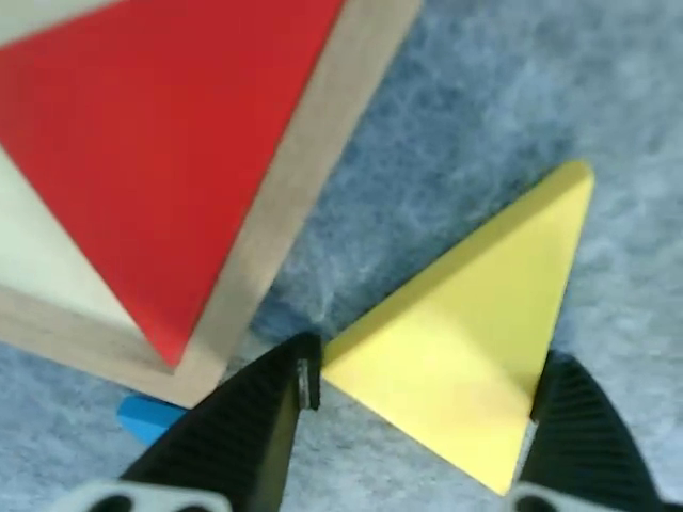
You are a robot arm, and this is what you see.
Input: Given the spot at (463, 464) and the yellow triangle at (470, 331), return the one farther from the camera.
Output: The spot at (463, 464) sits farther back.
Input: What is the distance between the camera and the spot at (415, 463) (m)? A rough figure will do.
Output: Maybe 0.14 m.
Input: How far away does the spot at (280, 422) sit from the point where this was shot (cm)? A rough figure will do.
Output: I'd estimate 9 cm.
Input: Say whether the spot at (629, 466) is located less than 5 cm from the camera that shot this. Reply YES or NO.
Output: NO.
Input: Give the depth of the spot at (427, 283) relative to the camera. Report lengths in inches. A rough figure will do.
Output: About 4 in from the camera.
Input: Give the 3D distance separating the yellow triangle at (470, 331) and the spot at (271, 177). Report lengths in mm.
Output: About 49 mm.
